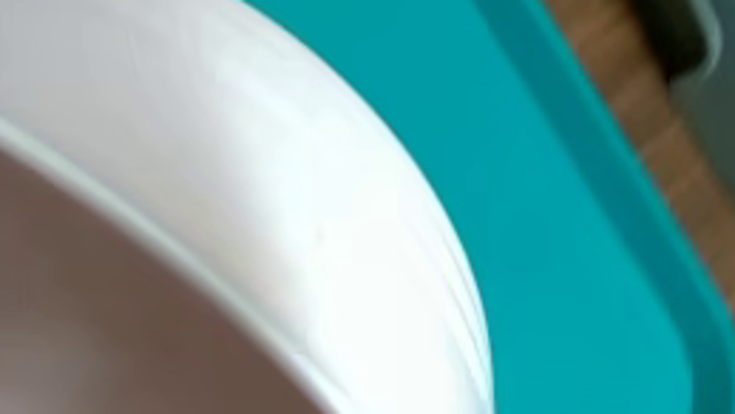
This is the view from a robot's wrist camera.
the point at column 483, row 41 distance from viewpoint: 32.3cm
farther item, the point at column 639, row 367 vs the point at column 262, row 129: the point at column 639, row 367
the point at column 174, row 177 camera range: 6.8cm
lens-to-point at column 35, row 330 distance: 13.5cm
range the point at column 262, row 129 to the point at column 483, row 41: 25.5cm
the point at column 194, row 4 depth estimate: 8.9cm
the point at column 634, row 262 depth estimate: 34.4cm
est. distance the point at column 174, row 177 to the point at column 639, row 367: 30.1cm
